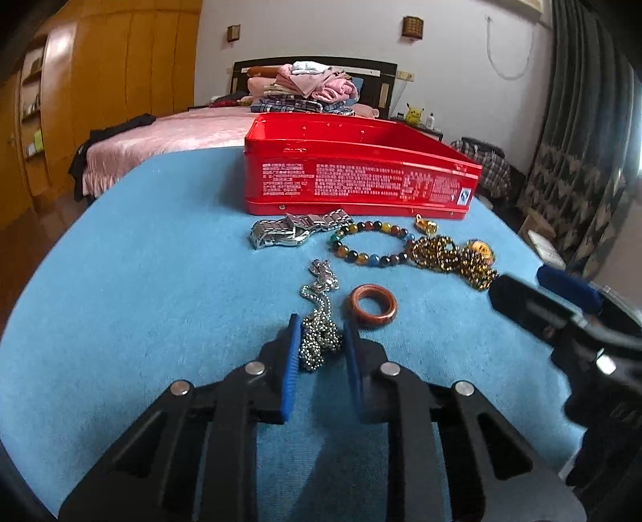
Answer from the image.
**which is nearer, the silver watch at (289, 232) or the blue table at (160, 289)
Reply in plain English.**
Closer: the blue table

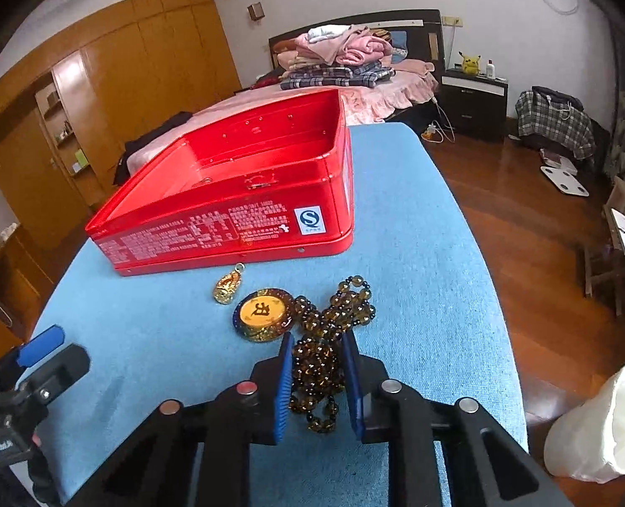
**which is nearer, the small gold pendant at (228, 285) or point (311, 53)
Reply in plain English.**
Closer: the small gold pendant at (228, 285)

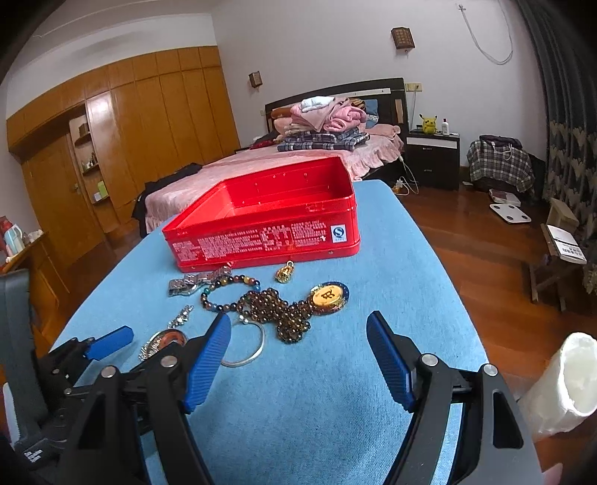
**which is nearer, point (362, 248) or point (294, 75)
Reply in plain English.**
Closer: point (362, 248)

